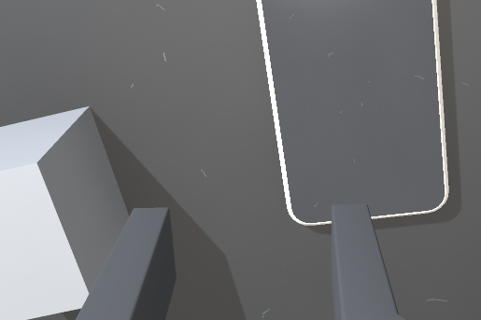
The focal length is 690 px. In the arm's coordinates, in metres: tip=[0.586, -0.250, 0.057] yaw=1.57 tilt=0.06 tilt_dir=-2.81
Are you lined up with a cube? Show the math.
Cube: pixel (15, 219)
Going straight down, the gripper lands at: (275, 94)
Gap right in the picture: about -0.089 m
Gap up in the picture: about -0.028 m
Picture right, in the arm's axes = (cos(yaw), sin(yaw)) = (cos(1.57), sin(1.57)) = (0.001, 1.000)
Picture up, in the arm's axes = (-sin(yaw), cos(yaw)) = (-1.000, 0.001)
Move = gap right * picture right + gap up * picture up = -0.089 * (0.001, 1.000) + (-0.028) * (-1.000, 0.001) = (0.028, -0.089) m
New position = tip + move = (0.586, -0.250) + (0.028, -0.089) = (0.614, -0.339) m
Distance to move = sqrt(0.028^2 + (-0.089)^2) = 0.093 m
Lined up (within 0.02 m)? 0.093 >= 0.02, so no
